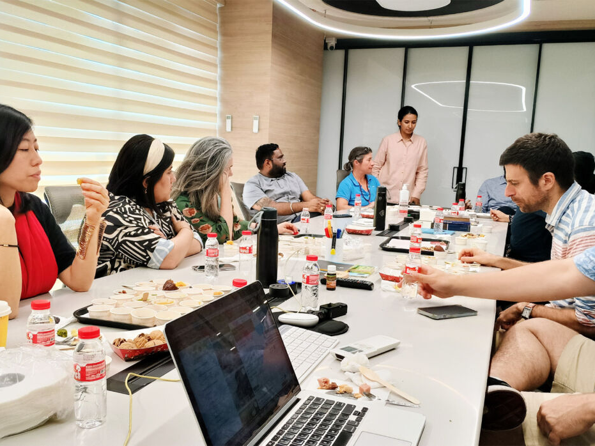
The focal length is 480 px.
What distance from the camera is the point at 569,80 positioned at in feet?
19.2

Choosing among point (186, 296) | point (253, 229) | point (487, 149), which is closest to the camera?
point (186, 296)

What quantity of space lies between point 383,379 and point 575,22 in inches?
243

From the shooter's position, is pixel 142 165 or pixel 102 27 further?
pixel 102 27

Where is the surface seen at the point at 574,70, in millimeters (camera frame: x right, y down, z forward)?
(3341, -1840, 5808)

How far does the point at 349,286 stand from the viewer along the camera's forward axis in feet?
6.06

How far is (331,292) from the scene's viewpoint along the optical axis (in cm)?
178

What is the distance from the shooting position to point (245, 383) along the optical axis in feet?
2.72

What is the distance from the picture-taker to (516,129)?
6107mm

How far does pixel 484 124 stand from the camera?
20.5 ft

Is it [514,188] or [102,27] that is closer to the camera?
[514,188]

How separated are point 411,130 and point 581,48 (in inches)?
86.2

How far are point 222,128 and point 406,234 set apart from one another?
3.02 m

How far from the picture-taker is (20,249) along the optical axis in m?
1.59

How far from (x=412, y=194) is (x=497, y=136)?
1315 millimetres

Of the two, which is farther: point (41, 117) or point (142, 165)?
point (41, 117)

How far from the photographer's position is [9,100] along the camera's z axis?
319 centimetres

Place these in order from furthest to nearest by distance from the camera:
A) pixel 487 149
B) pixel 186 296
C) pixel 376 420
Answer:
1. pixel 487 149
2. pixel 186 296
3. pixel 376 420

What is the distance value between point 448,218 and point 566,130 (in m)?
3.65

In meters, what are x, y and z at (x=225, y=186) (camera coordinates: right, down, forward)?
(-0.44, -0.22, 2.90)

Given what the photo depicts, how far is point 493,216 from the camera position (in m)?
4.12

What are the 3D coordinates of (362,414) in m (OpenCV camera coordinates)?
(0.12, 0.37, 0.92)

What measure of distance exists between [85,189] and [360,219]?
88.9 inches
